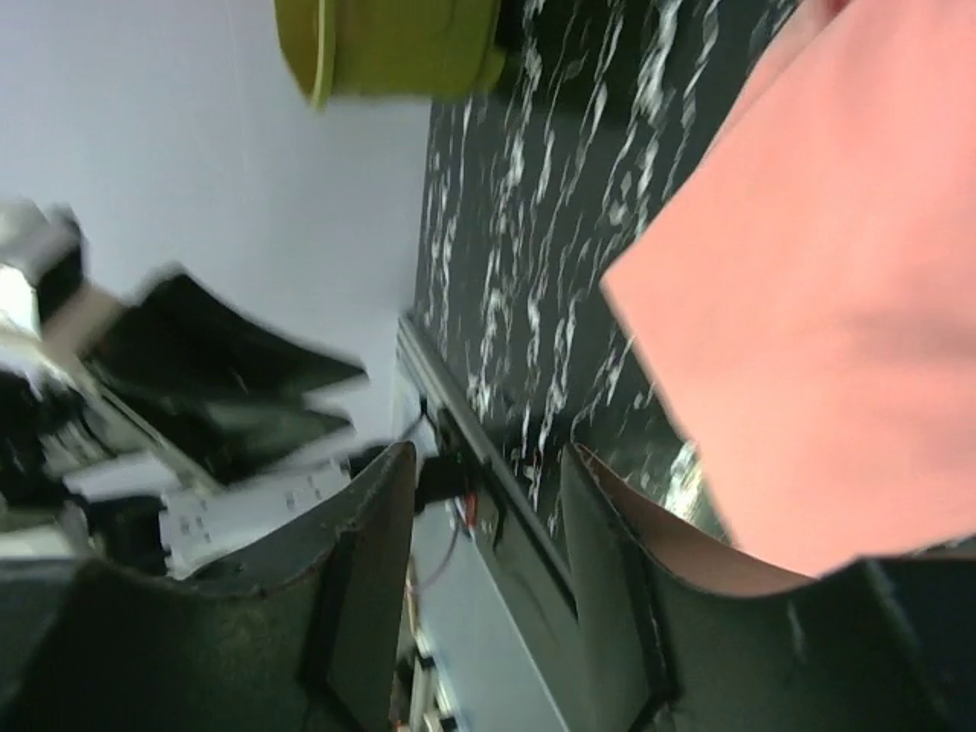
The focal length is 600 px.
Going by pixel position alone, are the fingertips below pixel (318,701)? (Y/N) N
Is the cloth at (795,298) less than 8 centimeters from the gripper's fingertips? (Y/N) N
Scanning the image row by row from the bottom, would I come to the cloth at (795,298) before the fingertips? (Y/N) N
